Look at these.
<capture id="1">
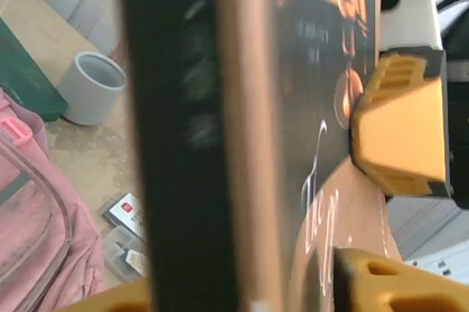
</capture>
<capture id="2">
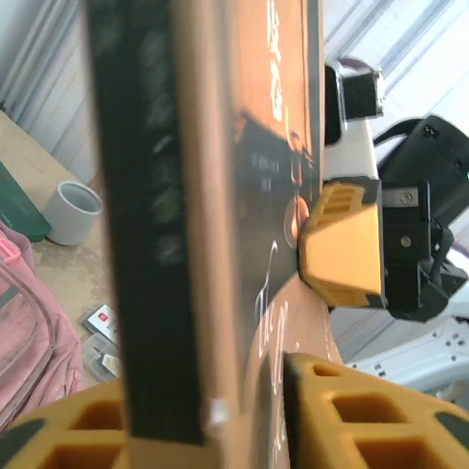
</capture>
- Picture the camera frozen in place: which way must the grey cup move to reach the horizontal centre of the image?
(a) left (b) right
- (b) right
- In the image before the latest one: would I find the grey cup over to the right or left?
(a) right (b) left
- (b) left
